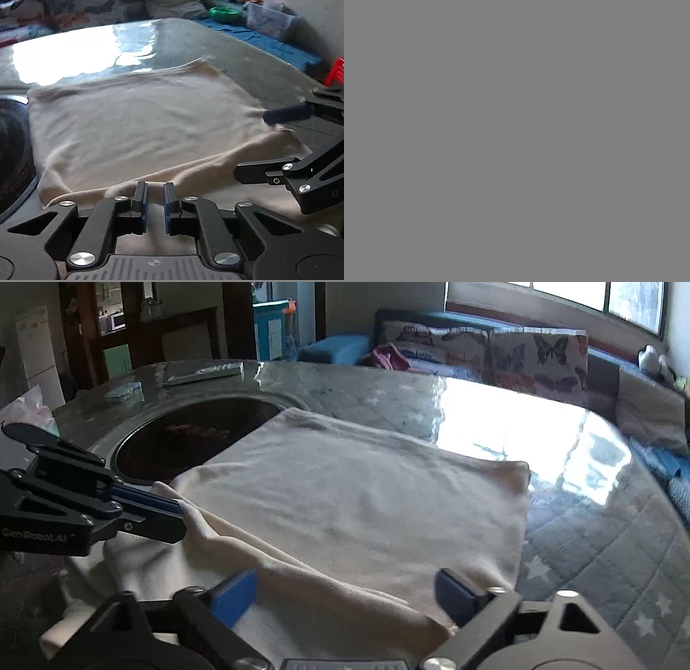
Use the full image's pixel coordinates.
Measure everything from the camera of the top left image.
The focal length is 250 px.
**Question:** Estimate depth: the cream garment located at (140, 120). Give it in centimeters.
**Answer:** About 27.2 cm

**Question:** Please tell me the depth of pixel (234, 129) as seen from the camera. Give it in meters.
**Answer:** About 0.280 m

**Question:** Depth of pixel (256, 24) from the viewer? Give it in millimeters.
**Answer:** About 1889 mm

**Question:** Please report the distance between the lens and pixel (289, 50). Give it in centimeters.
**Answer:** About 165.7 cm

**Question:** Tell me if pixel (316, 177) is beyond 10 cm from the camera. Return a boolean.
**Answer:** True

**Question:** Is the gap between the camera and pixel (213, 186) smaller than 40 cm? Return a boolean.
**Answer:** True

